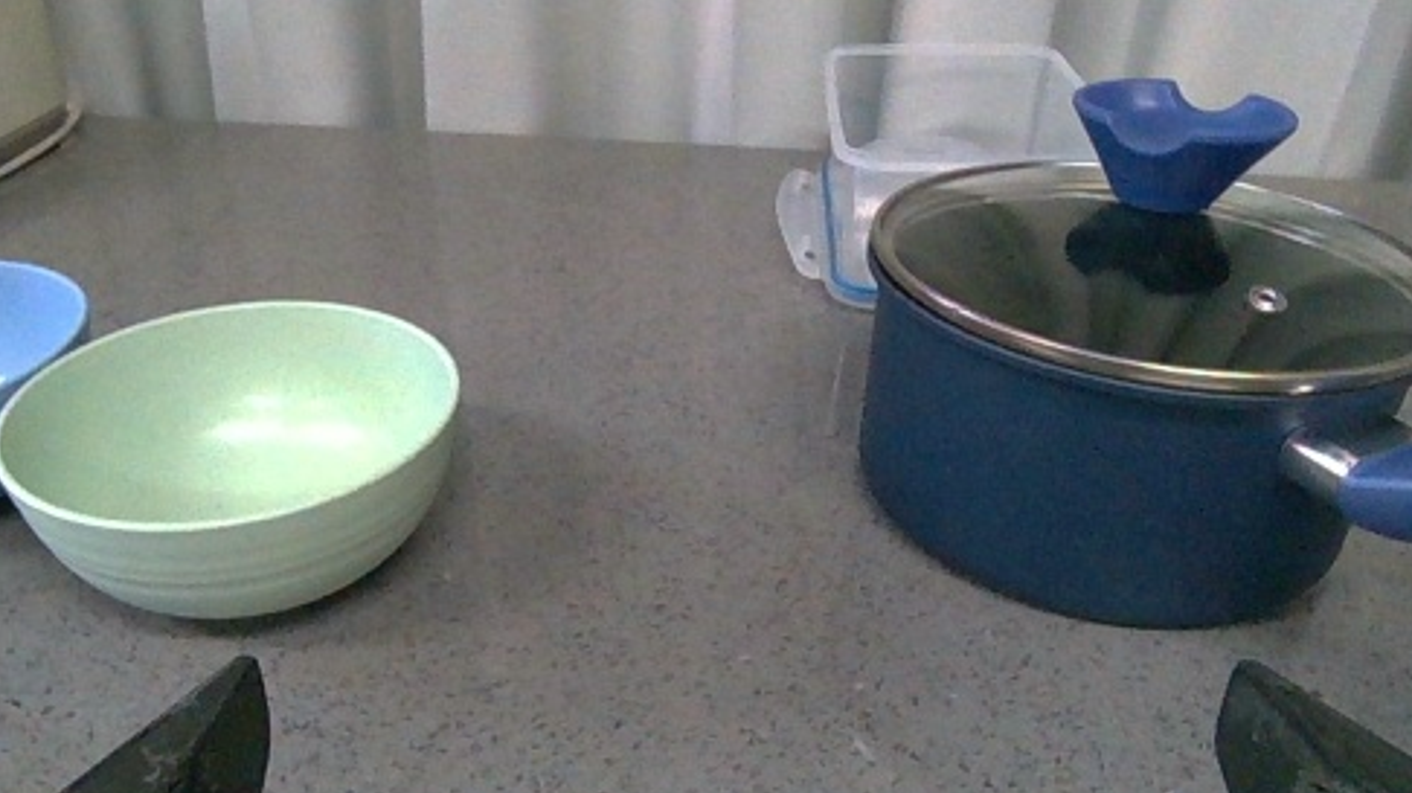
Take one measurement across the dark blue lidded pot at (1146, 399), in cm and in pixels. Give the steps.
True size ≈ 16.9 cm
Opposite edges: (1102, 85), (1251, 616)
Size in the image = sqrt((1251 - 1102)^2 + (616 - 85)^2) = 552 px
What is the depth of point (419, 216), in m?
0.651
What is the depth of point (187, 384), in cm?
40.5
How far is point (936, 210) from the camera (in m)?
0.398
